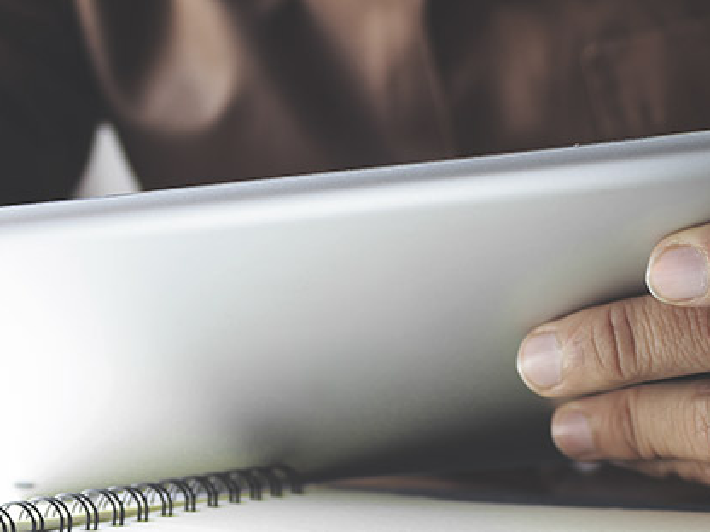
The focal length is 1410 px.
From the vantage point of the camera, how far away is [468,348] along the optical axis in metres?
0.46

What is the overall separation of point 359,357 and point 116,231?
10cm

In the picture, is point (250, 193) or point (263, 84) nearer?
point (250, 193)

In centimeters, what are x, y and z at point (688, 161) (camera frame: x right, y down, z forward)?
(9, -3, 37)

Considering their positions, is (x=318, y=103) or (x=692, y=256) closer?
(x=692, y=256)

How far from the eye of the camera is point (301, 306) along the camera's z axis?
42 centimetres

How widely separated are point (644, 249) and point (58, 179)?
2.85 ft

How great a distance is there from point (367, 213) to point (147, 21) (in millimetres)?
776

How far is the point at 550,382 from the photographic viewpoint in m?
0.46

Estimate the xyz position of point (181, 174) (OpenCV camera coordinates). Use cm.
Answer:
(-14, -7, 111)

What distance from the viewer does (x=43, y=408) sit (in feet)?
1.61

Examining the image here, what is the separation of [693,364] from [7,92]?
0.79 m

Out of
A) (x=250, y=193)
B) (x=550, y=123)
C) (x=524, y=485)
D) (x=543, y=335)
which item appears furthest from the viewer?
(x=550, y=123)

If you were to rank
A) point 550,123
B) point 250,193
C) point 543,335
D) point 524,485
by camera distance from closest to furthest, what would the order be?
point 250,193, point 543,335, point 524,485, point 550,123

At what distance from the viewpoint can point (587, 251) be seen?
408mm

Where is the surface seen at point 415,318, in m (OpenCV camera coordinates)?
(0.02, 0.02, 0.43)

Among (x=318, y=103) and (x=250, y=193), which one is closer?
(x=250, y=193)

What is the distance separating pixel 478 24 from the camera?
97cm

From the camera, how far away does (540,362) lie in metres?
0.45

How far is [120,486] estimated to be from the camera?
0.48m

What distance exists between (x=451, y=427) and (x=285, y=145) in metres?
0.57

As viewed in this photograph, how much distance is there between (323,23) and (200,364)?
62cm

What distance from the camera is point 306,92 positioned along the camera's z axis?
1058 millimetres
